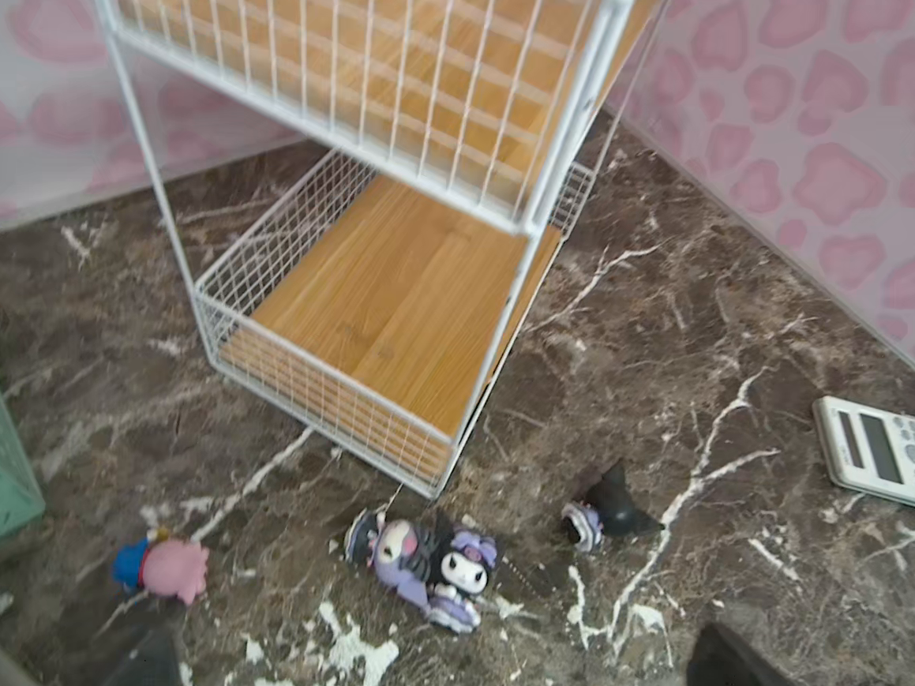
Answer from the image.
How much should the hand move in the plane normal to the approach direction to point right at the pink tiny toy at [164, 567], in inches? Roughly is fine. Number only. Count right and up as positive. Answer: (-6, -6)
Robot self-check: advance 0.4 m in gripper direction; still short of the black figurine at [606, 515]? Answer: No.
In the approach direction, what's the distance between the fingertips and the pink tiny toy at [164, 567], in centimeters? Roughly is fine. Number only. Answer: 16
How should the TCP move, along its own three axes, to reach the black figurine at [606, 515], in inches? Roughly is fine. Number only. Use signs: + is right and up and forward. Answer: (+5, -7, +9)
